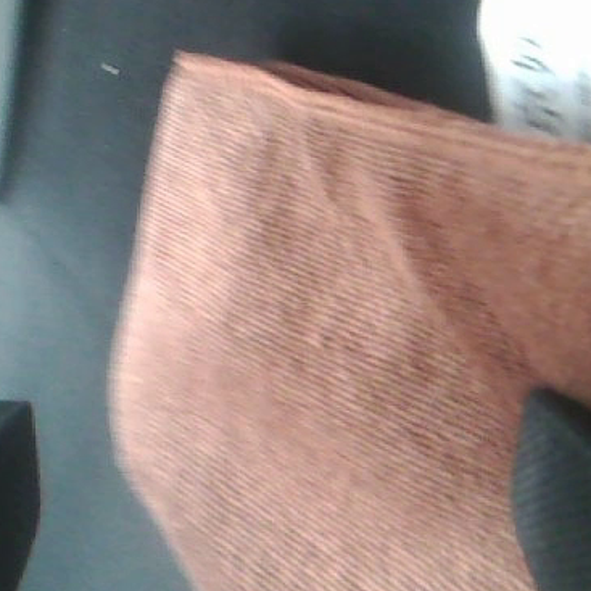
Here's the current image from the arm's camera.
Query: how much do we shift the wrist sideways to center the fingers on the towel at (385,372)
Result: 20 mm to the right.
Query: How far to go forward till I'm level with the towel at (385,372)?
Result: 24 mm.
